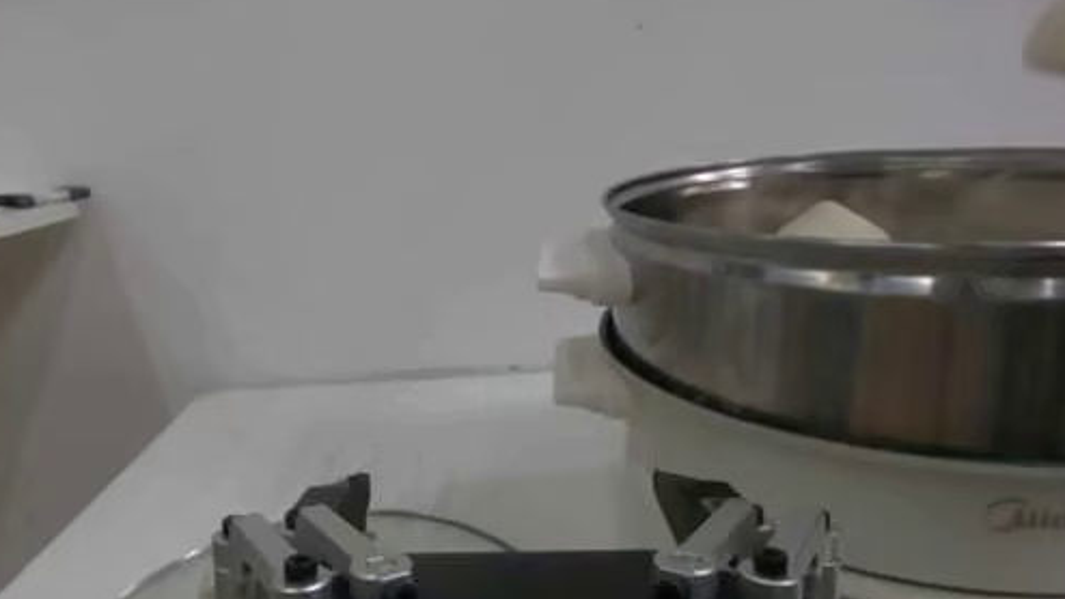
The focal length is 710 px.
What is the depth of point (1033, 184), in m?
0.403
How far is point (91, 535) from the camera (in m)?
0.500
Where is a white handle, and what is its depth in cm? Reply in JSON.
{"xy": [583, 266], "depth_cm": 33.8}
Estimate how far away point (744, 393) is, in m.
0.275
